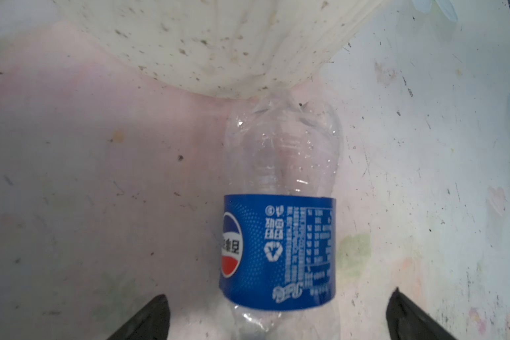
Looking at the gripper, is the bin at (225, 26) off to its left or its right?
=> left
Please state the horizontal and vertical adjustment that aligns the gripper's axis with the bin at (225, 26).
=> left 1.9 cm and up 9.7 cm
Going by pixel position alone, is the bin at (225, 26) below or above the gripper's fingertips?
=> above
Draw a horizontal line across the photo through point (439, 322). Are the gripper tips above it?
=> yes
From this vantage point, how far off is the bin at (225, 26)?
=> 8.6 cm
